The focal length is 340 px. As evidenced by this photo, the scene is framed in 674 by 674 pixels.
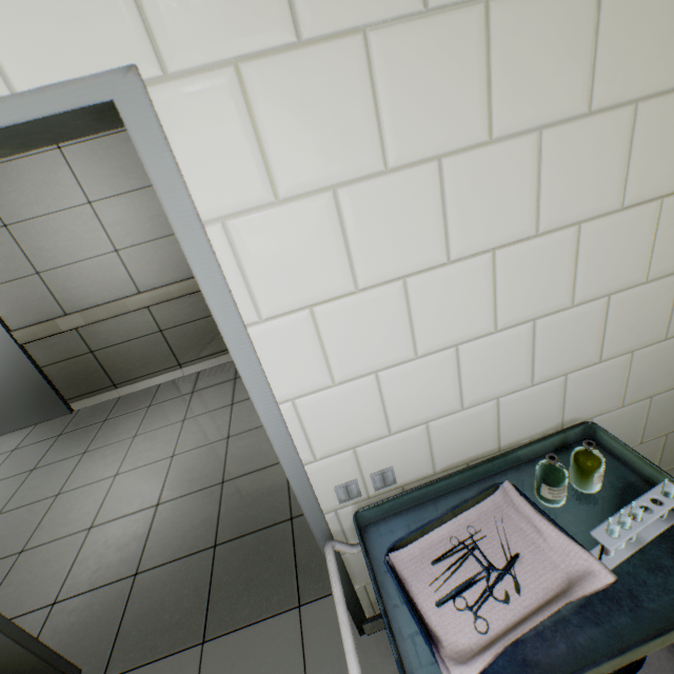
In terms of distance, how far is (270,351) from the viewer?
87cm

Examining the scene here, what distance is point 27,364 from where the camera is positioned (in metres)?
3.77

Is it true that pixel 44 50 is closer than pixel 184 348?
Yes

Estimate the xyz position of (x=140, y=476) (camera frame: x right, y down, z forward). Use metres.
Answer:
(-1.66, 1.18, 2.84)

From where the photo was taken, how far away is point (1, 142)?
66 cm

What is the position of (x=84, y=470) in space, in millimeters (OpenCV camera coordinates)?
(-2318, 1225, 3098)

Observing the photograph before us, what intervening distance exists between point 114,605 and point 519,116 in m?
2.92

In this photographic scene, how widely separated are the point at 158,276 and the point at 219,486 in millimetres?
2420

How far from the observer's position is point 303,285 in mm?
818

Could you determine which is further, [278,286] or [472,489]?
[472,489]

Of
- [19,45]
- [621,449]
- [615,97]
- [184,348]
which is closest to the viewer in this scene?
[19,45]

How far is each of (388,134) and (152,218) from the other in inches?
139

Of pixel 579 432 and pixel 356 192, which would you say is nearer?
pixel 356 192

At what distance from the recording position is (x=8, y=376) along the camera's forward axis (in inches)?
149

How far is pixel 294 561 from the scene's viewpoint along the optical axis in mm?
1916

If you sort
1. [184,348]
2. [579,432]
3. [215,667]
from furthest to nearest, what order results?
[184,348] → [215,667] → [579,432]

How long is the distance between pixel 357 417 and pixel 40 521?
3.16 metres

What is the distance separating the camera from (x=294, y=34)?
0.62 meters

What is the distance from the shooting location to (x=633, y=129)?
0.82 m

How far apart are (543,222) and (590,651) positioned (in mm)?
1012

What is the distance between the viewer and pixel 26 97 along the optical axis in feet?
1.87

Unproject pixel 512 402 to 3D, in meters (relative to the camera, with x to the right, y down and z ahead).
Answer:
(0.59, 0.22, 1.13)

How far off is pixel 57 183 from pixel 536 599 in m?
4.48
